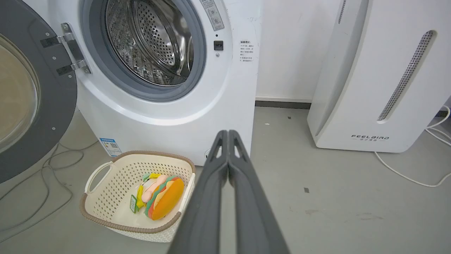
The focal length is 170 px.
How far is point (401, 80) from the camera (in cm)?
51.9
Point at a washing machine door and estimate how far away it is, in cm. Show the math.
Position in the image: (53, 102)
Edge pixels: (38, 14), (38, 161)
Apparent span = 161 − 14 = 147 px
Actual span ≈ 37.9 cm
Depth = focal length × actual span ÷ apparent span = 170 × 37.9 ÷ 147 = 43.8 cm
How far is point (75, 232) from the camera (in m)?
0.544
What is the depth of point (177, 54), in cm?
82.3
